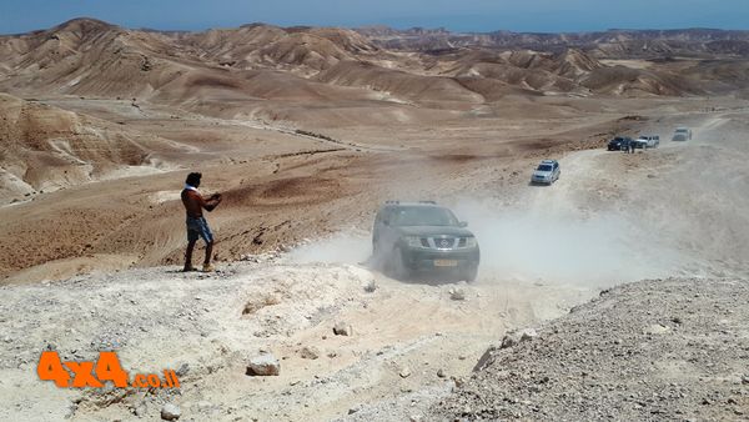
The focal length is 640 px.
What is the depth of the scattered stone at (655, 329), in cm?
663.3
